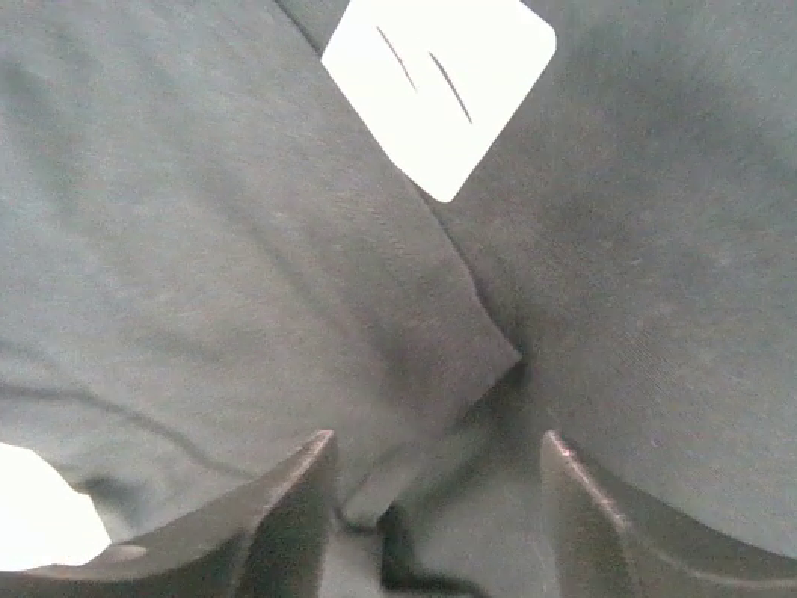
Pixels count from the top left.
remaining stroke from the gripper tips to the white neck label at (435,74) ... 7.8 centimeters
